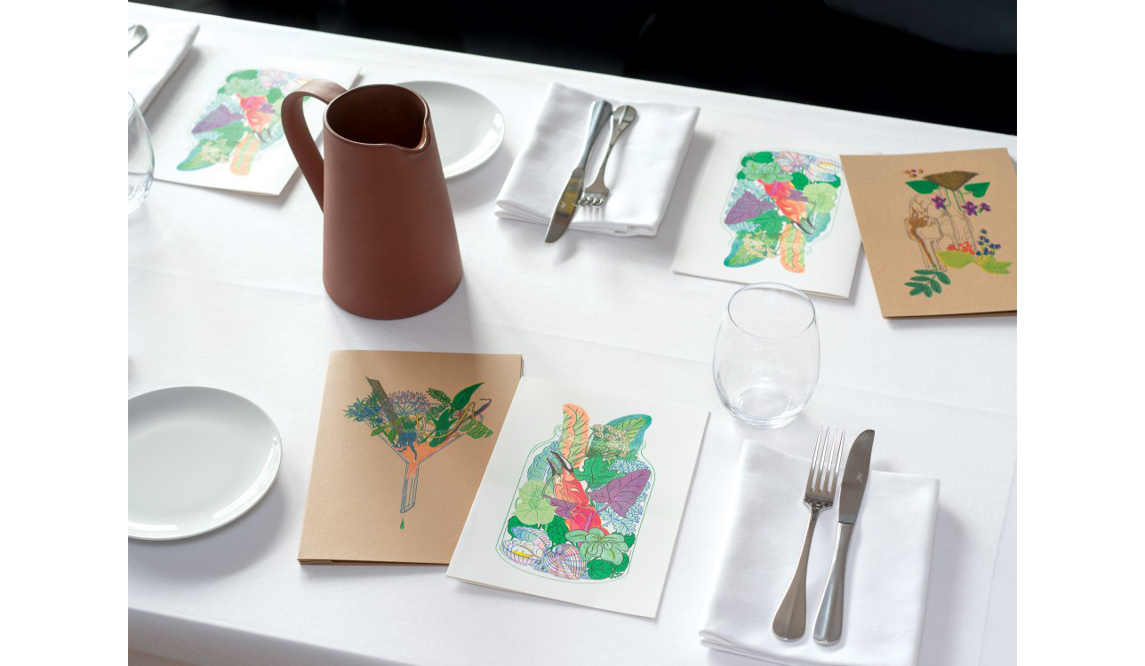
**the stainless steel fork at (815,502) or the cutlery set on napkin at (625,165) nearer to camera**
The stainless steel fork is closest.

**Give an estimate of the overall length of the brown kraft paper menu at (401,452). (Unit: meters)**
That's around 0.21 metres.

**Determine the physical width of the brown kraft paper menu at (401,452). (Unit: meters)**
0.15 metres, roughly.

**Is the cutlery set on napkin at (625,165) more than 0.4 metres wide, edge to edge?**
no

